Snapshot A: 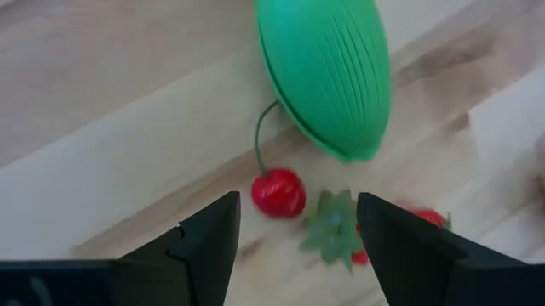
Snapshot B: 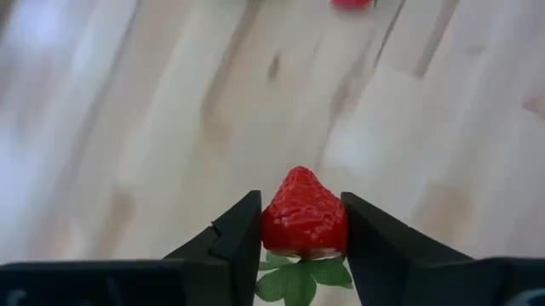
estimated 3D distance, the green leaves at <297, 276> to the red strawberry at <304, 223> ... 0.8 in
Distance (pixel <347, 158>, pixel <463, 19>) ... 6.4 in
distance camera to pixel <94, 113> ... 10.2 in
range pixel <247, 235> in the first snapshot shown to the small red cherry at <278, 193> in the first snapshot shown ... 1.5 in
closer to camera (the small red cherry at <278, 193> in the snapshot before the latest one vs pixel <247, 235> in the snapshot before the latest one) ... the small red cherry at <278, 193> in the snapshot before the latest one
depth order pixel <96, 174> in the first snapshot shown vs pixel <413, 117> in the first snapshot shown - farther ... pixel <413, 117> in the first snapshot shown
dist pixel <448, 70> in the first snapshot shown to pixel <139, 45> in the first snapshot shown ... 6.6 in
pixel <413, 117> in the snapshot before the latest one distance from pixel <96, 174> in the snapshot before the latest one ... 6.6 in
